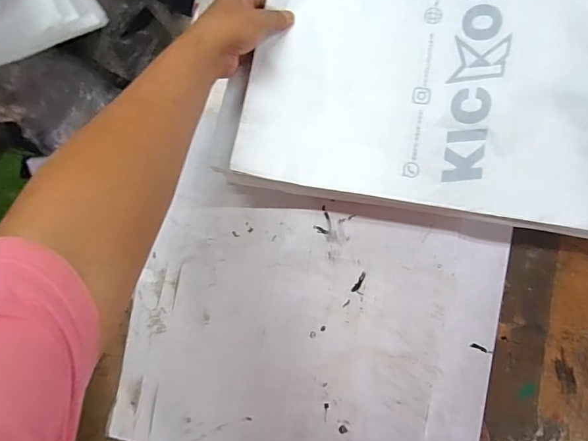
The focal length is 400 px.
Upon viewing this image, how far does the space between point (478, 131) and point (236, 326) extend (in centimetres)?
38.4

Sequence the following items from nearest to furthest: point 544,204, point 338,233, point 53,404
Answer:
point 53,404, point 544,204, point 338,233

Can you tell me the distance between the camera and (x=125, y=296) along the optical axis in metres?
0.301

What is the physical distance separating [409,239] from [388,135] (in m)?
0.134

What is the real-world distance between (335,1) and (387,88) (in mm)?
121

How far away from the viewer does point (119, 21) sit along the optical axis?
1.411 meters

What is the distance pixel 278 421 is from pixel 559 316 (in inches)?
14.69

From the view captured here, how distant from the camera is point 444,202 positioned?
0.433 metres

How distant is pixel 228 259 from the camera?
0.543 m

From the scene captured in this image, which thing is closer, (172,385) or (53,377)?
(53,377)

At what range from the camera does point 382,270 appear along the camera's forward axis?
1.636 ft

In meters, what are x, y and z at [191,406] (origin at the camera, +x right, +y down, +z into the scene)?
(-0.123, 0.232, 0.547)

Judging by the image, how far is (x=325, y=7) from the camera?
0.463m

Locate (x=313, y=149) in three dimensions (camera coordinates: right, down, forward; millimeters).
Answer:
(25, -84, 465)

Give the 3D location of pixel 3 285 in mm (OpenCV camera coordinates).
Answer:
(-148, 33, 240)

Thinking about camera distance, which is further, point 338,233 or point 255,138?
point 338,233

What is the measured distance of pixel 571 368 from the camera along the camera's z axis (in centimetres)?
45.7

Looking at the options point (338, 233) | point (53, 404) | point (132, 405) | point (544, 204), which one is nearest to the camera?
point (53, 404)

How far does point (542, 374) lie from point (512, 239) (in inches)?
6.67

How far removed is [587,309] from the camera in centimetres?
45.2

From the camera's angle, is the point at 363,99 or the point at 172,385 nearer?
the point at 363,99

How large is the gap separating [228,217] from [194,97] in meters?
0.188

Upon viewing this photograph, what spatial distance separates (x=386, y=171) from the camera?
45.1cm
